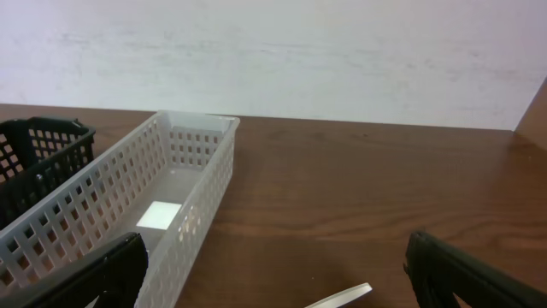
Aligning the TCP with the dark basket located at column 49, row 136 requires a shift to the left.
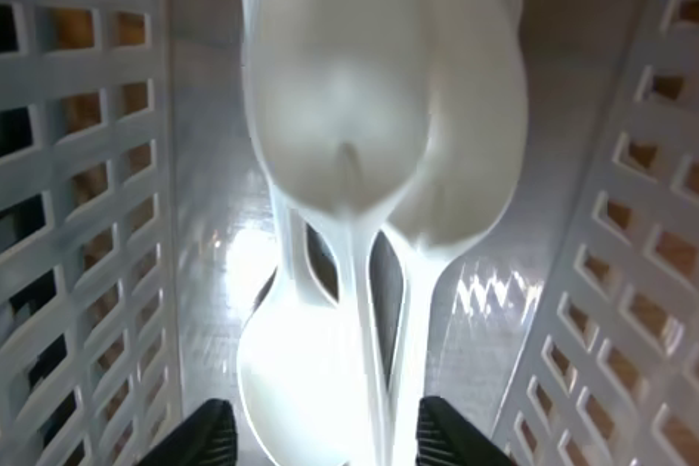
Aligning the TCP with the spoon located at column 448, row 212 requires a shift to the right.
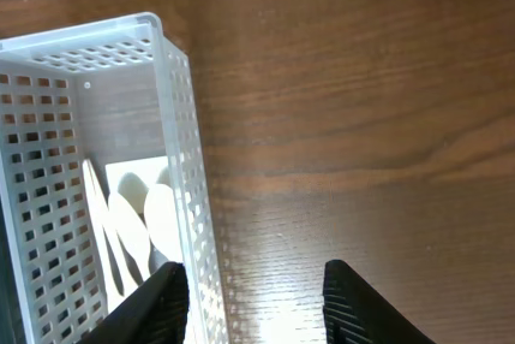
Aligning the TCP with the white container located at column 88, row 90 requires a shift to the left.
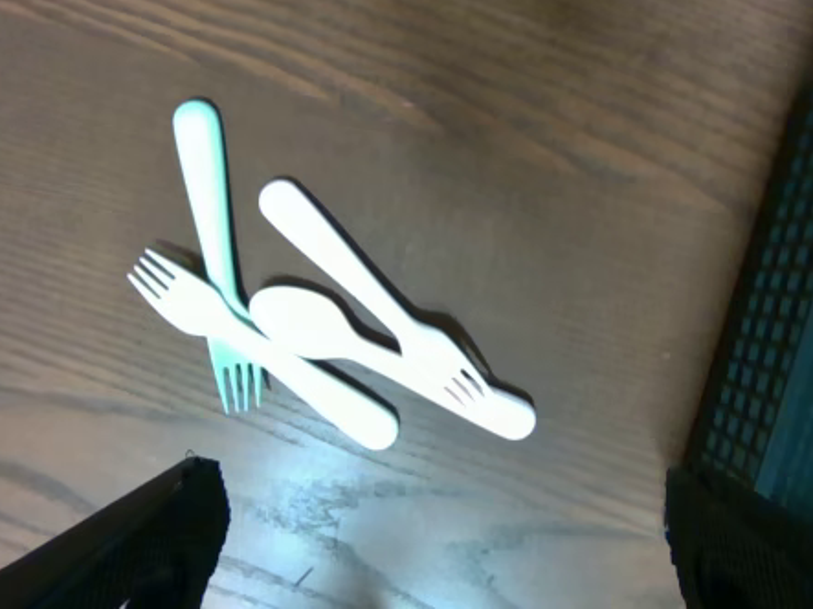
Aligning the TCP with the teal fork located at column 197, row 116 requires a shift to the left.
